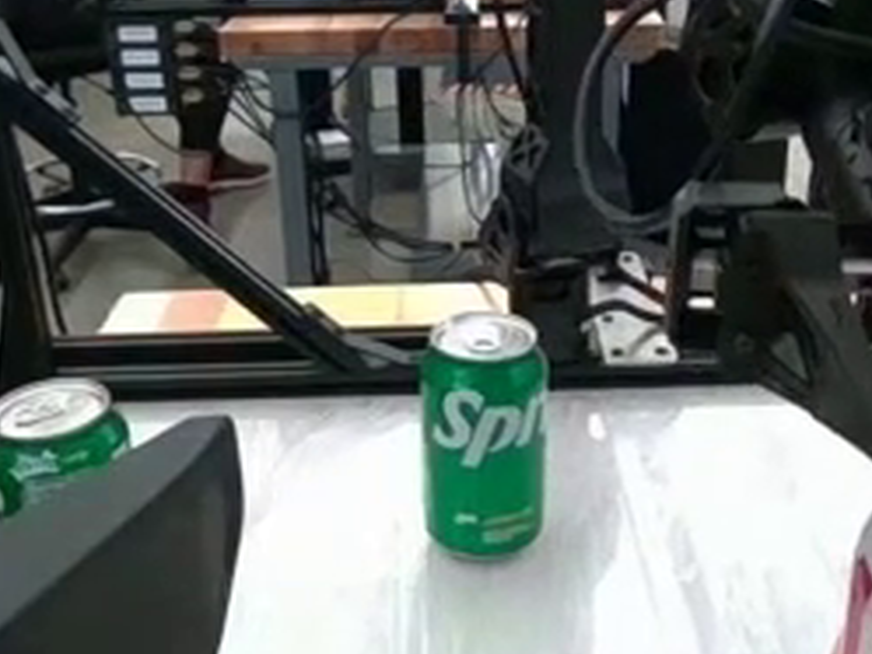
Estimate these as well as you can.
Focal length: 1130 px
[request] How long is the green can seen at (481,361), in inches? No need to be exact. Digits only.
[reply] 5
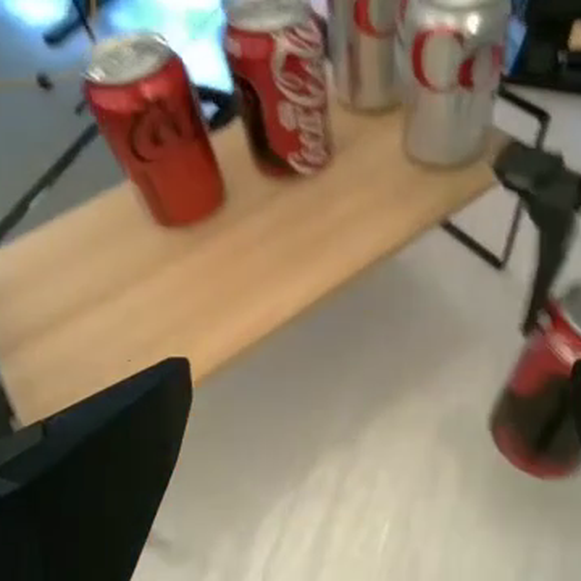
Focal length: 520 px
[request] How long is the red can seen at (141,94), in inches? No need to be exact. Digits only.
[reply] 5
